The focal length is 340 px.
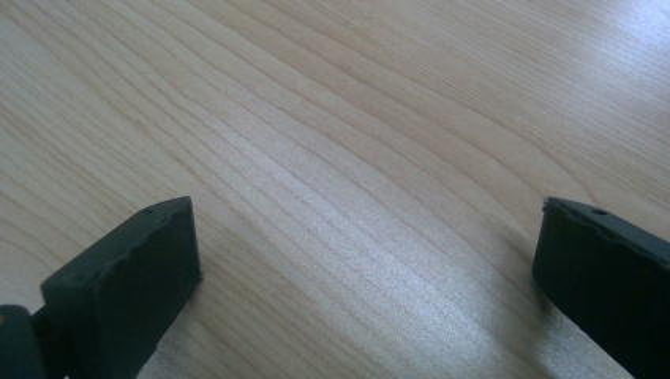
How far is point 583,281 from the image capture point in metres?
0.072

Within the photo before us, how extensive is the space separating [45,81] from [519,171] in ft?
0.568

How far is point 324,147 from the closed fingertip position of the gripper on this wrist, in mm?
26

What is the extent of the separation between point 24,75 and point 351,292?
0.147 m

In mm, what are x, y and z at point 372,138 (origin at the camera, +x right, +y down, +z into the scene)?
(13, -18, 116)

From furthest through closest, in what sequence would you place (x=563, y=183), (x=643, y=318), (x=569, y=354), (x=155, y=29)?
(x=155, y=29) → (x=563, y=183) → (x=569, y=354) → (x=643, y=318)

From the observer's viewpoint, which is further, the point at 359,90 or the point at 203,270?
the point at 359,90

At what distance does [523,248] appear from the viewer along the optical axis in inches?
3.91

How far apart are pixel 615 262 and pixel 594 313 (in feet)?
0.042

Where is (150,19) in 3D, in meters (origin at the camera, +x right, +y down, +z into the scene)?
(-0.077, -0.072, 0.143)

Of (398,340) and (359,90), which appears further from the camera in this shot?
(359,90)

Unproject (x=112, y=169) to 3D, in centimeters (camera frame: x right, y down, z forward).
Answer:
(-7.2, -0.7, 11.1)

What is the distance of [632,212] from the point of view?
0.104 m

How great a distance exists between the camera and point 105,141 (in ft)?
0.381

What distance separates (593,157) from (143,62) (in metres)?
0.166

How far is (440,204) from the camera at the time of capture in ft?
0.346

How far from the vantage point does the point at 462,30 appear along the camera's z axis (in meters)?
0.139

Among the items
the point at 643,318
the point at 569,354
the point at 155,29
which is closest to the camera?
the point at 643,318

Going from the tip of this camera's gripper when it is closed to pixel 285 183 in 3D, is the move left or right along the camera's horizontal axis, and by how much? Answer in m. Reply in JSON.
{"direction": "left", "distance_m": 0.024}

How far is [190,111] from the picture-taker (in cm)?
12.1

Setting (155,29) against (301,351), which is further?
(155,29)

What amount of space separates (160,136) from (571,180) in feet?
0.448

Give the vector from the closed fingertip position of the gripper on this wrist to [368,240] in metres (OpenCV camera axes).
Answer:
(0.001, 0.007, -0.012)

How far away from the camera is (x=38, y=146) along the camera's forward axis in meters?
0.115

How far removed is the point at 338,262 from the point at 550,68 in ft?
0.362

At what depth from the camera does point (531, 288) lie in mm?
94

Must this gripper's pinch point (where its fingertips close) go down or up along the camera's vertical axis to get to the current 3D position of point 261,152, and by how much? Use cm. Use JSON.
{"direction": "up", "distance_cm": 2.1}
